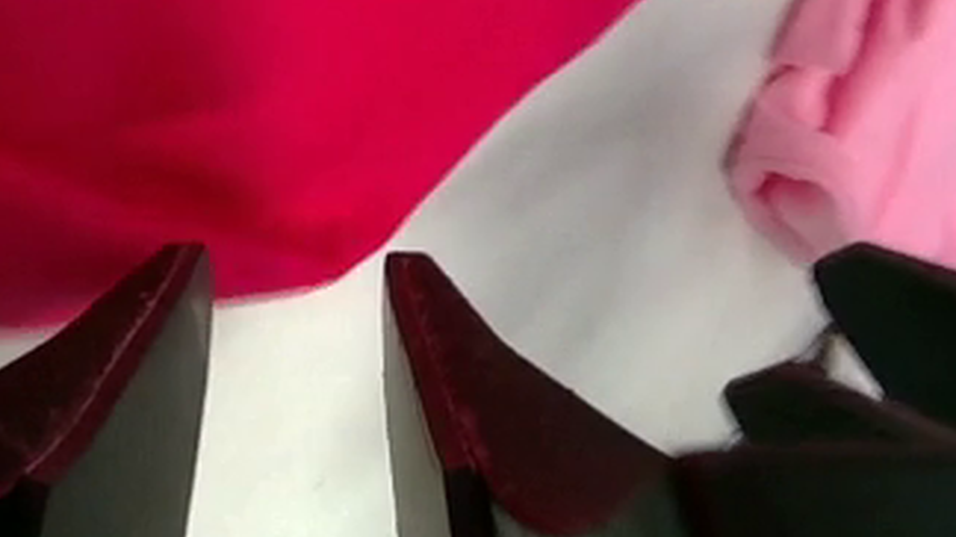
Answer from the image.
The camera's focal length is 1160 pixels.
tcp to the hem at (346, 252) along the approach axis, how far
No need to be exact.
0.03 m
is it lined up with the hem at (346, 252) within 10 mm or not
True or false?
false
